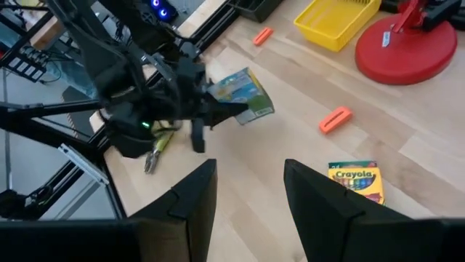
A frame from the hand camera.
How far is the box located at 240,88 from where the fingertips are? 31.7 cm
